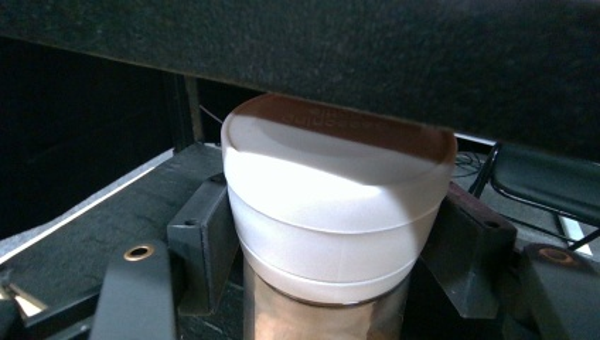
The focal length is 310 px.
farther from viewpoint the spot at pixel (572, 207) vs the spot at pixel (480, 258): the spot at pixel (572, 207)
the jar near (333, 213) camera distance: 58 mm
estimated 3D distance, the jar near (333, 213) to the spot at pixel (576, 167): 1261 mm
